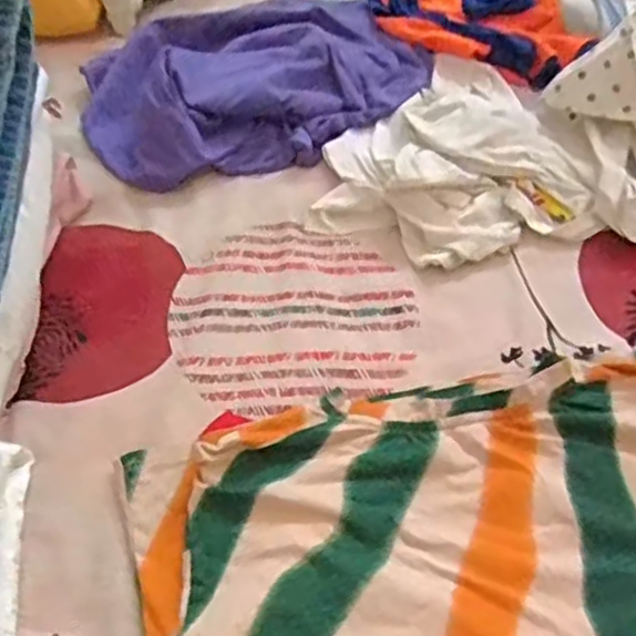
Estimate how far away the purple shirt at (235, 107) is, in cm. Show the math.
Edges: (81, 120), (431, 57)
Real size ≈ 39.6 cm
Size in the image = √((431 - 81)² + (120 - 57)²) = 356 px
Focal length ≈ 770 px
Depth = focal length · real size / size in the image = 770 · 39.6 / 356 = 85.7 cm
